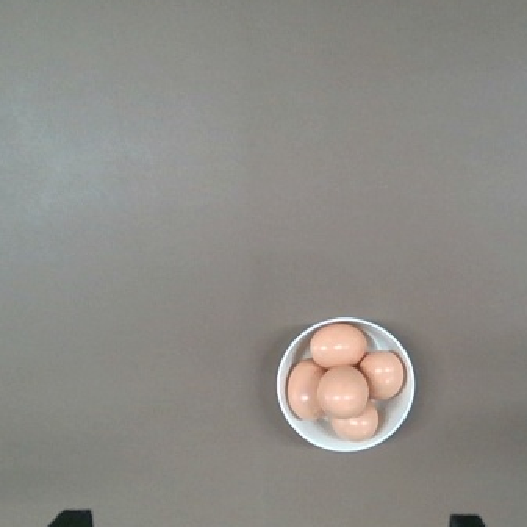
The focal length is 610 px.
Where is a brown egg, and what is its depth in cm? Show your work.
Position in the image: (341, 391)
Opposite edges: (343, 366), (343, 418)
Apparent span = 418 - 366 = 52 px
Physical span ≈ 4.3 cm
Depth = focal length * physical span / apparent span = 610 * 4.3 / 52 = 50.4 cm
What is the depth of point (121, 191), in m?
0.549
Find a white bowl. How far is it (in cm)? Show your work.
Position in the image: (394, 410)
Opposite edges: (277, 384), (415, 384)
Apparent span = 415 - 277 = 138 px
Physical span ≈ 12.0 cm
Depth = focal length * physical span / apparent span = 610 * 12.0 / 138 = 53.0 cm
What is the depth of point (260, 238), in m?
0.553
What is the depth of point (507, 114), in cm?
53.2
